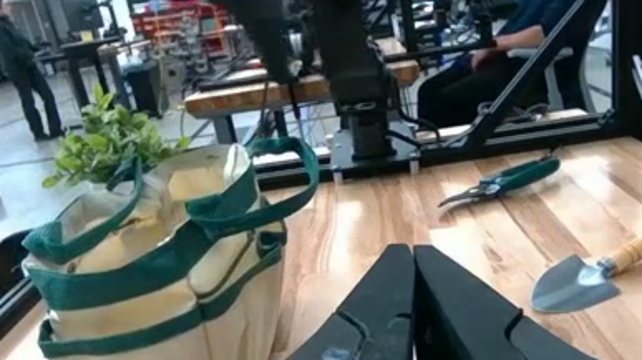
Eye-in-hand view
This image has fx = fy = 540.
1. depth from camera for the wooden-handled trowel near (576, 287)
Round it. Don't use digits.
forty-five centimetres
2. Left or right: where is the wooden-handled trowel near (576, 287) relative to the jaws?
right
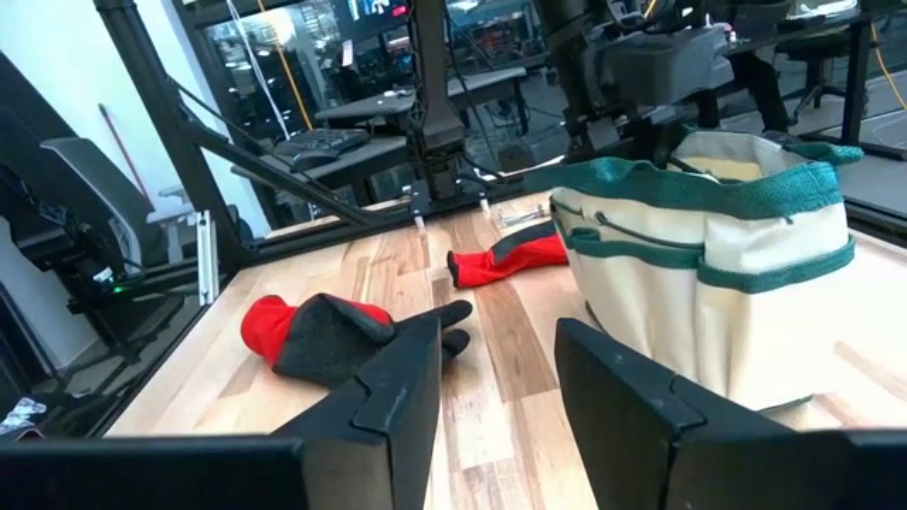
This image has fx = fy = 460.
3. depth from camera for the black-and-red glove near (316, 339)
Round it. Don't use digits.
forty-four centimetres
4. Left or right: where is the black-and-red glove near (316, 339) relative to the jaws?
left
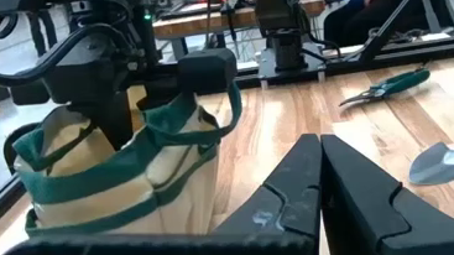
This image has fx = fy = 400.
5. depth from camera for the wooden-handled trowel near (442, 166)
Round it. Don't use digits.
forty-five centimetres
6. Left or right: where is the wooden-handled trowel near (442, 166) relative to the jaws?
right
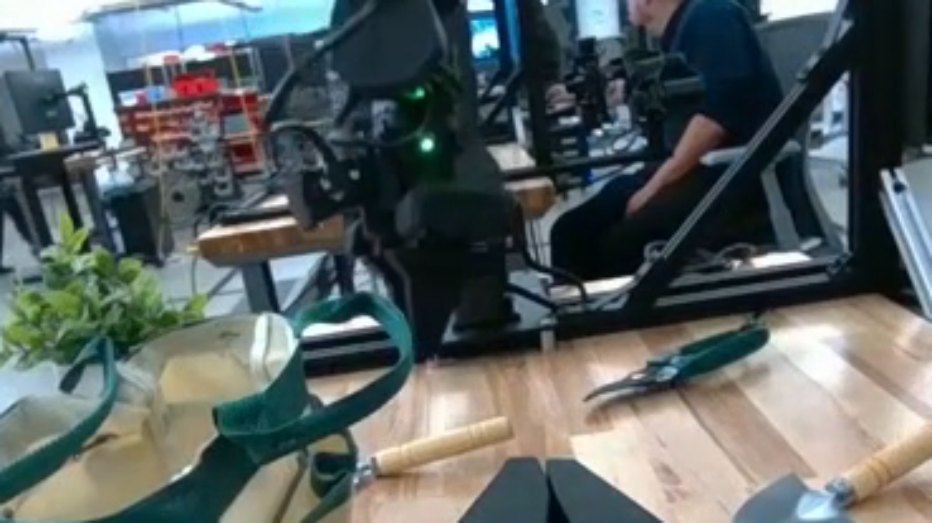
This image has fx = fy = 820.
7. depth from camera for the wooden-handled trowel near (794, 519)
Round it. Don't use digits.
forty-six centimetres
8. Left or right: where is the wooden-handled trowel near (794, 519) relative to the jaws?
right
